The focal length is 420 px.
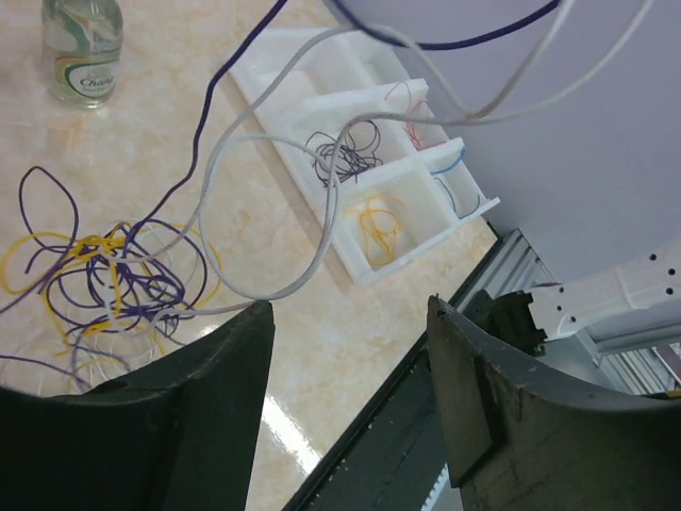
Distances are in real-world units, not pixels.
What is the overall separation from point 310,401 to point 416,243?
30.5cm

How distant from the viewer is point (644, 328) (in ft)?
2.553

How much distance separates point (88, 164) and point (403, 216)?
1.411 feet

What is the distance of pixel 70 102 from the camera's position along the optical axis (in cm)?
44.7

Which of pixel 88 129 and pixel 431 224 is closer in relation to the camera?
pixel 88 129

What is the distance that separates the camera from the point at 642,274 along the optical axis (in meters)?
0.422

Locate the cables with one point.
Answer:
(112,279)

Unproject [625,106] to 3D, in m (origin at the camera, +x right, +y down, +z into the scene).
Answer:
(0.440, -0.235, 0.647)

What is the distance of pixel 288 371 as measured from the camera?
477 mm

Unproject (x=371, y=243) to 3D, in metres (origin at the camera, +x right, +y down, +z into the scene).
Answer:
(0.038, -0.019, 0.612)

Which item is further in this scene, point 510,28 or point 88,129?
point 510,28

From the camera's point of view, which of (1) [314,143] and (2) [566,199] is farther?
(2) [566,199]

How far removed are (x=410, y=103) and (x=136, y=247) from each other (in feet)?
1.641

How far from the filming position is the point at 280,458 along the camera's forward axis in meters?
0.435

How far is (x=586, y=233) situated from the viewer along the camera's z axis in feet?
2.547

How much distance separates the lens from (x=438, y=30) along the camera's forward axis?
753mm

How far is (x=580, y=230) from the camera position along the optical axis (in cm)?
78.1

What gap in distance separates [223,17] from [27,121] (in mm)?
337
